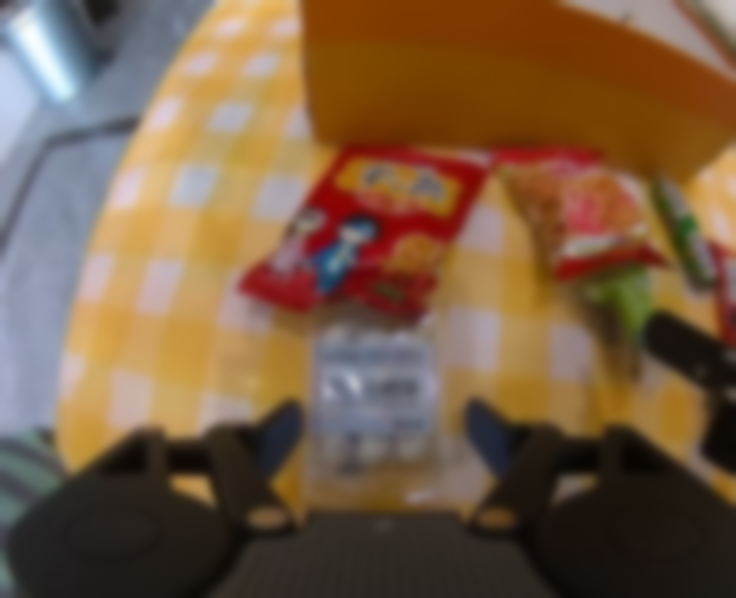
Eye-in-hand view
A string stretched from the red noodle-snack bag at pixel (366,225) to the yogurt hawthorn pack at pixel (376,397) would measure 75 mm.
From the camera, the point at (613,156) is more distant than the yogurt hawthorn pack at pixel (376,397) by 52 mm.
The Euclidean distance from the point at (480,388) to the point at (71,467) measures 232 mm.
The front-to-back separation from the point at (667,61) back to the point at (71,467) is 29 mm.
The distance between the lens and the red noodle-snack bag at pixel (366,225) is 171 mm.
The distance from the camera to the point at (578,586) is 38 mm.
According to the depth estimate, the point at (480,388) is 179 mm from the camera.
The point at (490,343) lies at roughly 186 mm from the camera.
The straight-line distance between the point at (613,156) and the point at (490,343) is 161 mm.
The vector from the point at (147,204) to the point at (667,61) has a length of 310 mm.
